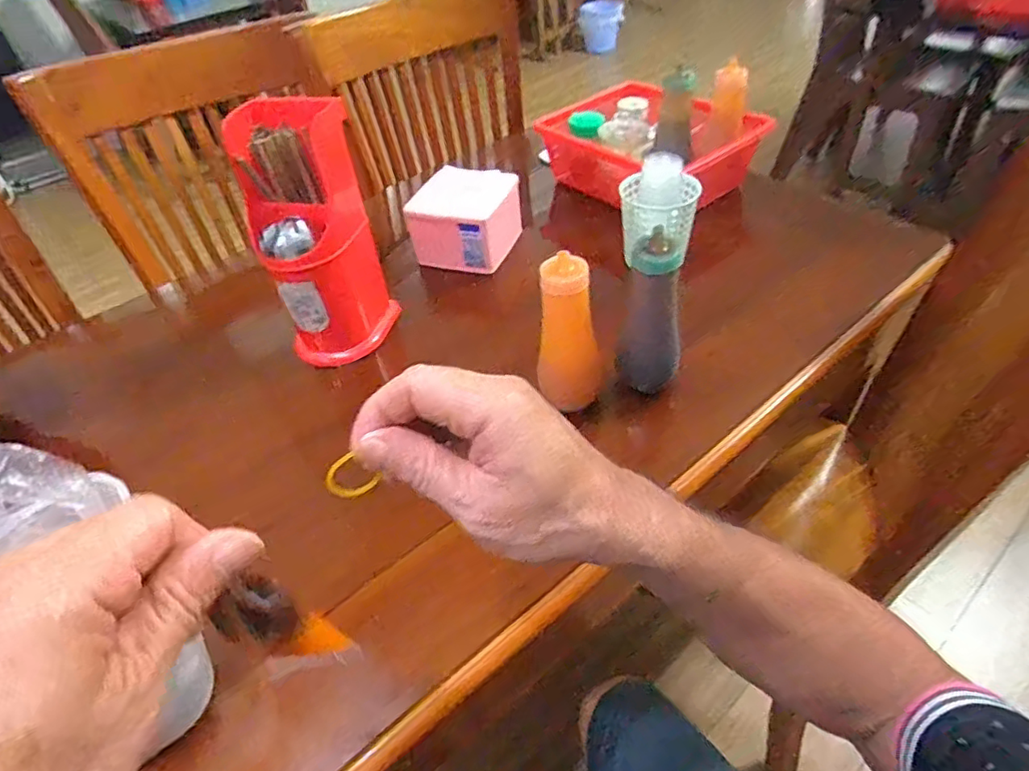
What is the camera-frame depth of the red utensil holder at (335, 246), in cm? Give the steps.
Edges: (273, 96), (348, 364)
Real size across the line of sight: about 32.9 cm
Apparent size = sqrt((348 - 273)^2 + (364 - 96)^2) = 278 px
Focal length: about 580 px
Depth = focal length * real size / apparent size = 580 * 32.9 / 278 = 68.6 cm
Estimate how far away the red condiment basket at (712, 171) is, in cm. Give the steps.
Edges: (537, 120), (746, 175)
Real size across the line of sight: about 34.9 cm
Apparent size = sqrt((746 - 537)^2 + (175 - 120)^2) = 216 px
Depth = focal length * real size / apparent size = 580 * 34.9 / 216 = 93.7 cm
